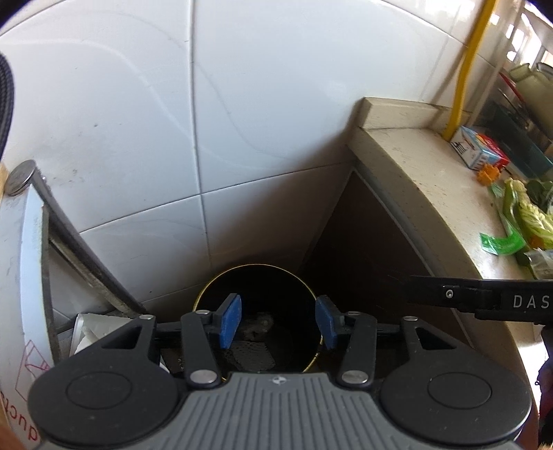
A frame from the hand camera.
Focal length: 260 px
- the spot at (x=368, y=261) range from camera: 402 mm.
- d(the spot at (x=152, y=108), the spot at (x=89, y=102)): 58 mm.
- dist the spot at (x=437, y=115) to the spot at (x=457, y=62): 103 mm.
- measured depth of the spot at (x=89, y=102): 143 mm.
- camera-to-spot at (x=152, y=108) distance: 182 mm.
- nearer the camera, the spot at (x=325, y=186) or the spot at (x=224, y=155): The spot at (x=224, y=155).
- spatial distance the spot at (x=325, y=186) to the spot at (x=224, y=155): 189 mm.
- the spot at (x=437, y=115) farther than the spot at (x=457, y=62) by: 74 mm.
